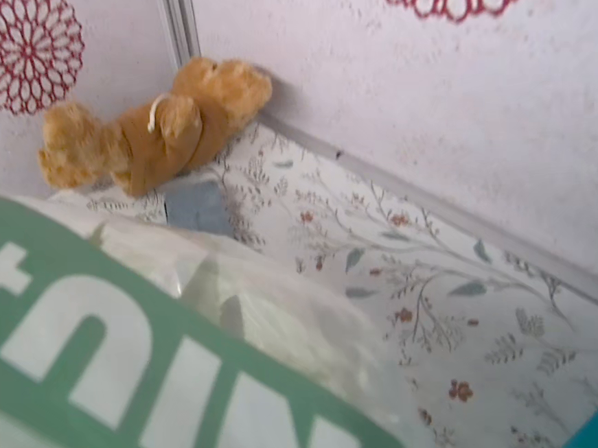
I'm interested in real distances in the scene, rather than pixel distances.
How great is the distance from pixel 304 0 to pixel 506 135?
9.76 inches

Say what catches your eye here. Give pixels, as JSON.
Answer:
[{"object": "bag", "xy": [137, 344]}]

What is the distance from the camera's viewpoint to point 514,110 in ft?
1.605

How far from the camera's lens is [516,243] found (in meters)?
0.548

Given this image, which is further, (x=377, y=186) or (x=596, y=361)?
(x=377, y=186)

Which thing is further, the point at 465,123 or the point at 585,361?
the point at 465,123

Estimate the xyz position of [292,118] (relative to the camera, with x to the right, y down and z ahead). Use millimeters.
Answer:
(-16, -142, 691)

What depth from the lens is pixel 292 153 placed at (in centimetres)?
63.4

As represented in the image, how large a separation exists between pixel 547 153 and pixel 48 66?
1.917 ft

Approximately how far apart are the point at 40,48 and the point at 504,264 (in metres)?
0.597

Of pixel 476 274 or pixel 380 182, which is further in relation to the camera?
pixel 380 182

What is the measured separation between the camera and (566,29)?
0.427m

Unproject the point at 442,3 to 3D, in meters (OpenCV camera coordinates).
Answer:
(0.117, -0.184, 0.469)

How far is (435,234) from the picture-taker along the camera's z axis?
54.2 cm

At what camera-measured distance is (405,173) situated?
0.612 m

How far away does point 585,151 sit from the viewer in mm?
475

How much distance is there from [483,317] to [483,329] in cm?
1.2

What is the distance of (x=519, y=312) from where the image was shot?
482 millimetres
